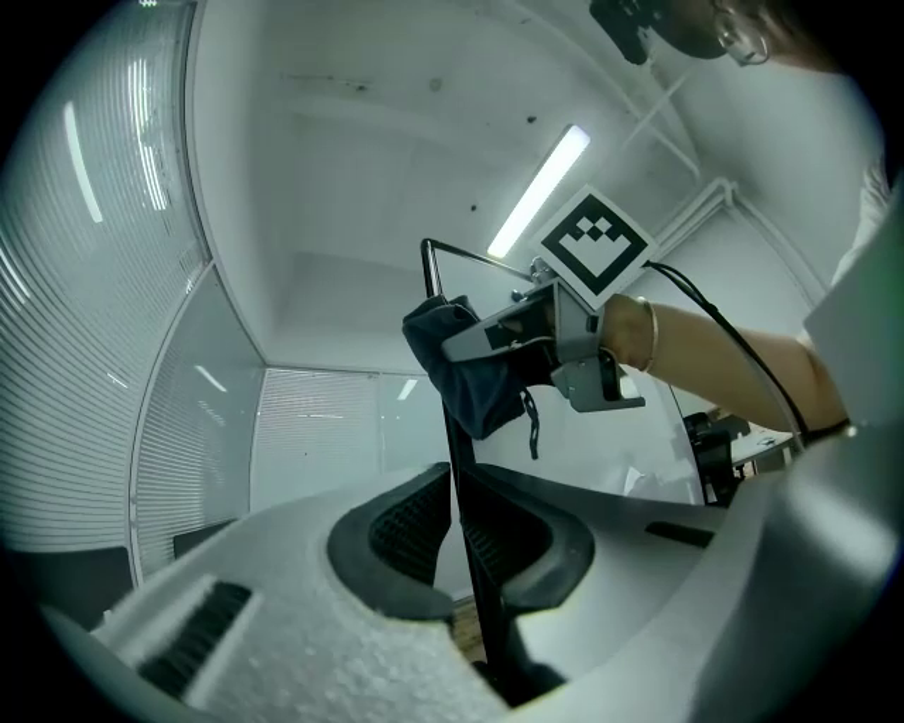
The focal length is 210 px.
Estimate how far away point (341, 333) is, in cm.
215.2
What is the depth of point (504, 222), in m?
1.456
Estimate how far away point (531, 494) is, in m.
0.071
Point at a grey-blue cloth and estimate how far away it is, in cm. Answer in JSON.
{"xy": [485, 393], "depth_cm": 17.2}
